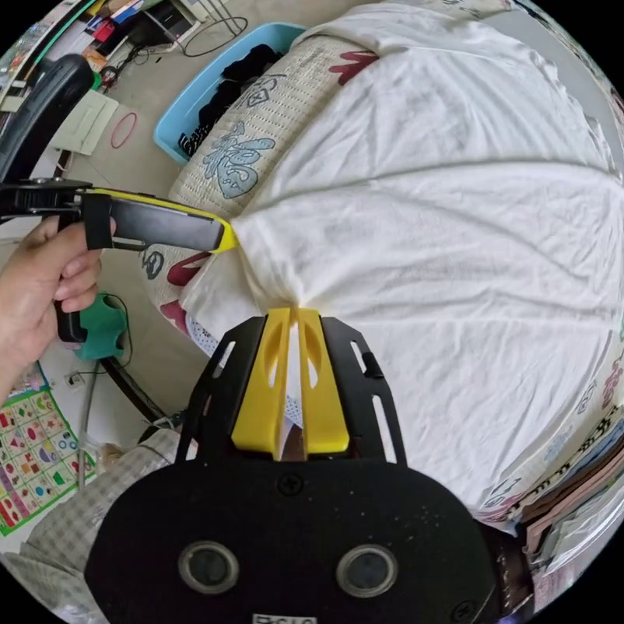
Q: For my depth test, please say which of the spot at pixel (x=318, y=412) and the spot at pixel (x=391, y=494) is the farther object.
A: the spot at pixel (x=318, y=412)
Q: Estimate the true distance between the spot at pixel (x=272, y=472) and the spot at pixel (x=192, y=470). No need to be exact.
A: 2 cm
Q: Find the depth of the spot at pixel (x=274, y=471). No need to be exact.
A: 5 cm
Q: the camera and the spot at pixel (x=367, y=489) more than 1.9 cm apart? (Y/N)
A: Y
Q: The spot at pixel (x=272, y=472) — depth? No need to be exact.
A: 5 cm
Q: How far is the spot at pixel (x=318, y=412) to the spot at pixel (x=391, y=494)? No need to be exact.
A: 3 cm
